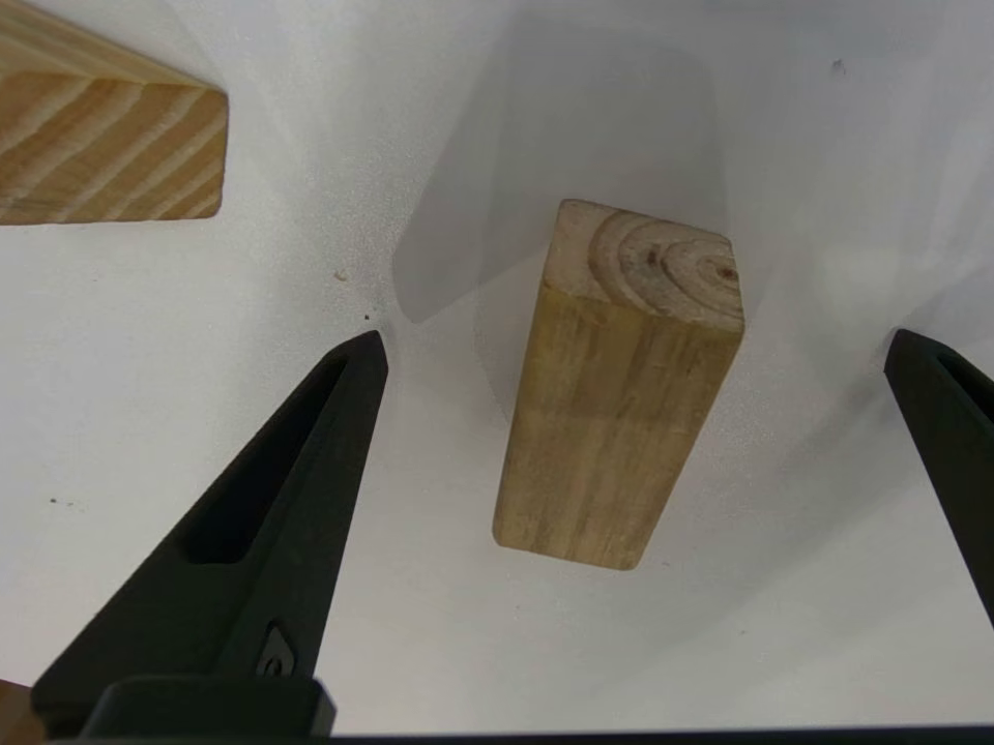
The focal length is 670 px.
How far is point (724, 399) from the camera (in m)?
0.14
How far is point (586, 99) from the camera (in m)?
0.10
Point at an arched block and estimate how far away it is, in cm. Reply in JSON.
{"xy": [618, 383], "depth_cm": 10.0}
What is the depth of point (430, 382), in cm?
14.6
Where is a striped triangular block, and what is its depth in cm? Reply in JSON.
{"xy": [80, 135], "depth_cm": 9.8}
